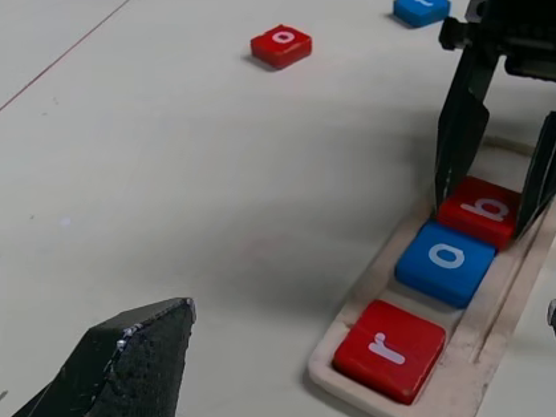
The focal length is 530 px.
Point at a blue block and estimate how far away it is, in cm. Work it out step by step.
Position in the image: (445, 263)
Endpoints: (408, 248), (481, 280)
Span in pixels = √((481 − 408)² + (280 − 248)²) = 80 px
Actual span ≈ 3.3 cm
Depth = focal length × actual span / span in pixels = 530 × 3.3 / 80 = 21.9 cm
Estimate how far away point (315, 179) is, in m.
0.271
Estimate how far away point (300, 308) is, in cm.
21.8
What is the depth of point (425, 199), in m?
0.255
